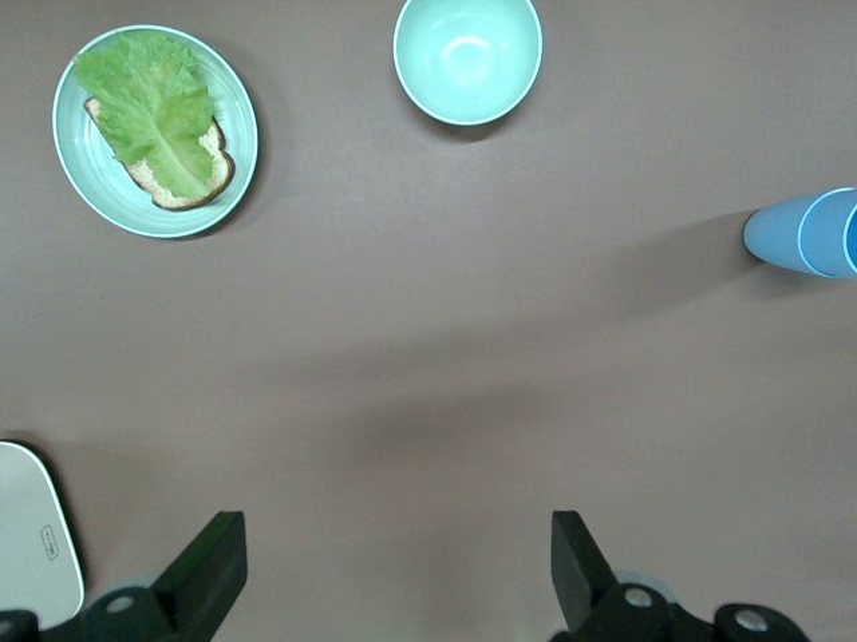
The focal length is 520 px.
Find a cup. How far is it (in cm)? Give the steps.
Location: (828, 237)
Endpoints: (828, 197), (828, 274)
Span in the image = 274 − 197 = 77 px
True span ≈ 6.6 cm
Depth = focal length × true span ÷ span in the image = 520 × 6.6 ÷ 77 = 44.6 cm
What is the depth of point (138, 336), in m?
0.57
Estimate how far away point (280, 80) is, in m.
0.52
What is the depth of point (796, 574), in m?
0.62
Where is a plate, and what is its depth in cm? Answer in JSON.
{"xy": [97, 174], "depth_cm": 52.4}
